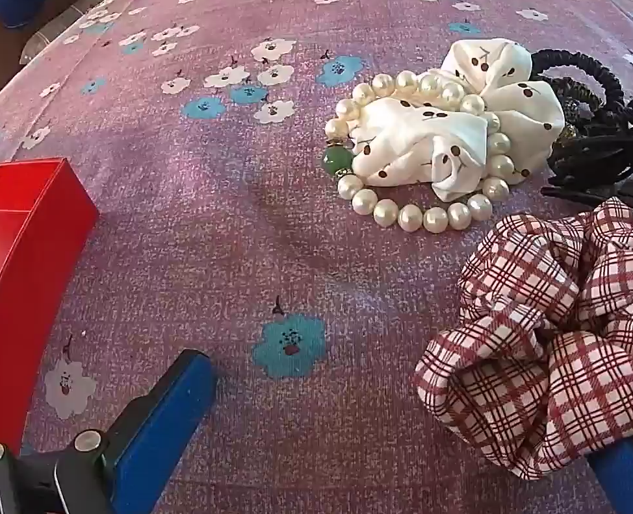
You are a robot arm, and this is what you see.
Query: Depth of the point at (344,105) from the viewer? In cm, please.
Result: 14.6 cm.
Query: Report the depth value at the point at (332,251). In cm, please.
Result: 13.8 cm.
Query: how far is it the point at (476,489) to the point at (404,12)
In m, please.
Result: 0.288 m.
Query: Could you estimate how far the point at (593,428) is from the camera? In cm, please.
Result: 6.4 cm.
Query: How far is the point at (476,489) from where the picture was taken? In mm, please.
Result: 88 mm.
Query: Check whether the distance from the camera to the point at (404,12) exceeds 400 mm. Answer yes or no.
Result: No.
